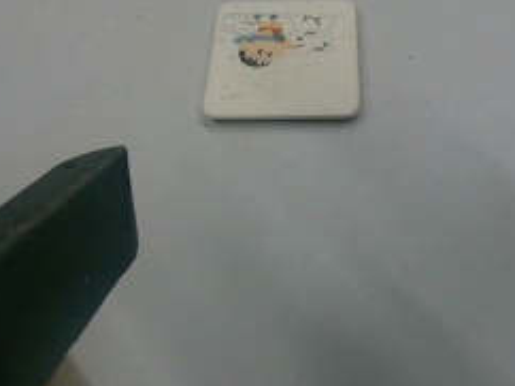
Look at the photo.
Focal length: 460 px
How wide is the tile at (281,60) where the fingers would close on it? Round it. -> Close to 6 cm.
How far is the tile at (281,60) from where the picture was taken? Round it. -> The depth is 18 cm.
